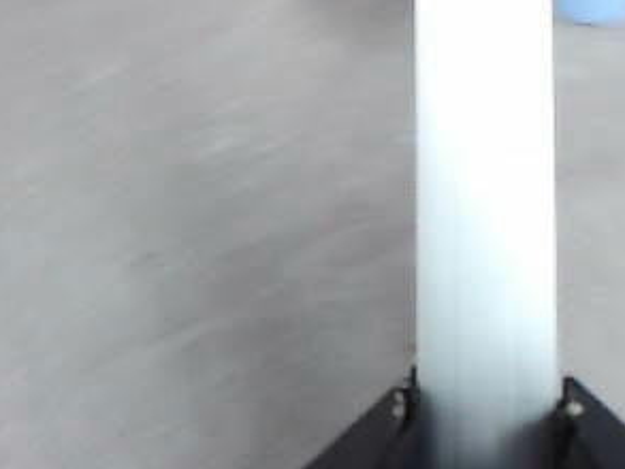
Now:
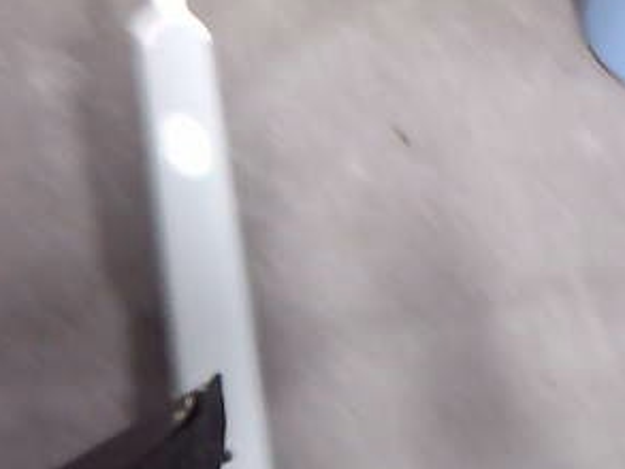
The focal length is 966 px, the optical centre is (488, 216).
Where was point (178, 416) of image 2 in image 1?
on the gripper
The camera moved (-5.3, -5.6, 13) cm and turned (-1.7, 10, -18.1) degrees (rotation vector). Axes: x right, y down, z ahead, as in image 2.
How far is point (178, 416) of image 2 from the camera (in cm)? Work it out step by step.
Match in image 1: it moves with the camera, so can't triangulate
Depth by eye ≈ 11.6 cm
